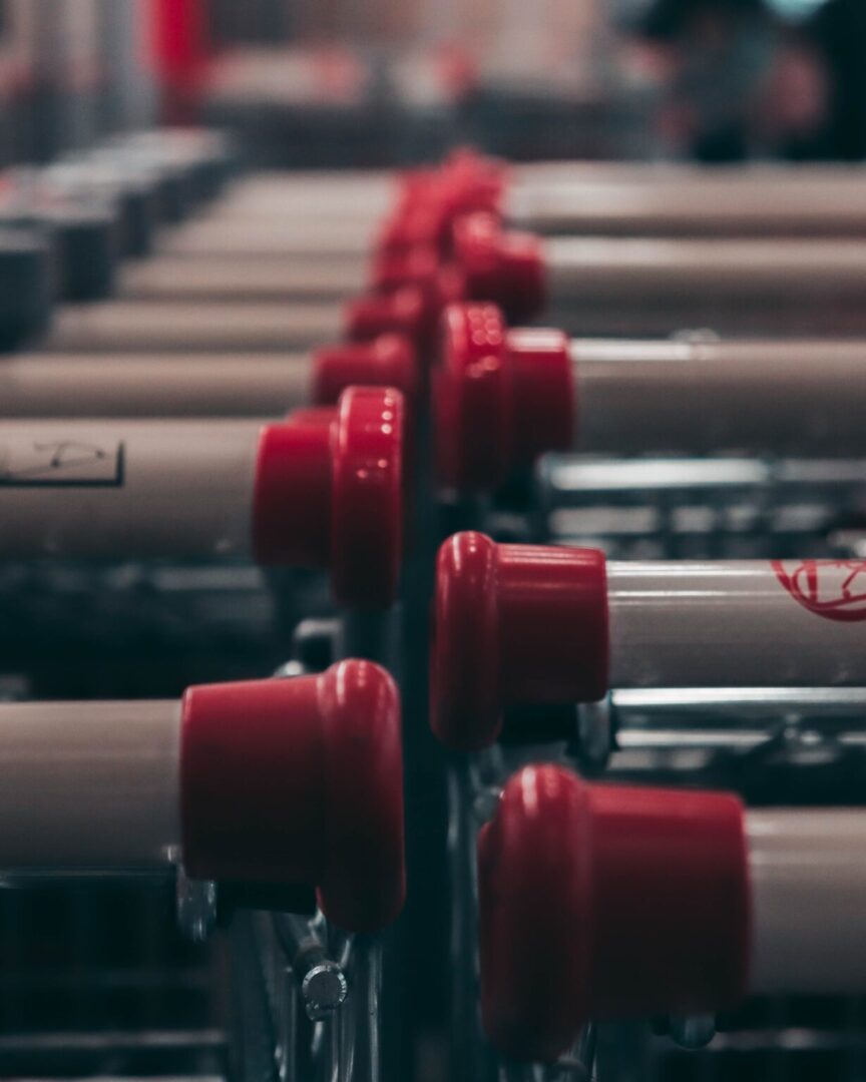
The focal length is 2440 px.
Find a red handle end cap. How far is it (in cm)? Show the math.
Position in the image: (535, 916)
Endpoints: (532, 1060), (539, 766)
Size in the image = √((539 - 532)² + (1060 - 766)²) = 294 px
Real size ≈ 6.0 cm
Depth = focal length · real size / size in the image = 2440 · 6.0 / 294 = 49.8 cm
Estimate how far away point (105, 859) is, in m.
0.55
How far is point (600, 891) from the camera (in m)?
0.50
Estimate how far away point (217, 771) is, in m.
0.54
